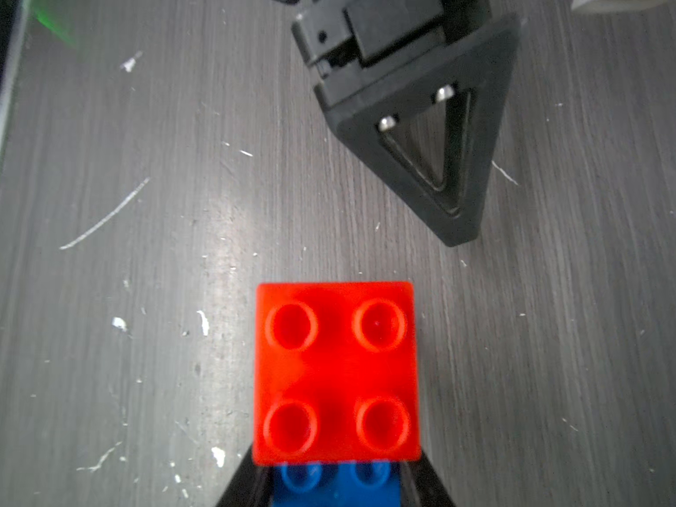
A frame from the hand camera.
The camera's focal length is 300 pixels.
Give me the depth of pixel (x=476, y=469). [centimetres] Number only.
15.8
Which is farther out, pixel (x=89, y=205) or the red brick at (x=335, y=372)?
pixel (x=89, y=205)
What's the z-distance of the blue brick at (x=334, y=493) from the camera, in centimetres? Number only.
7.0
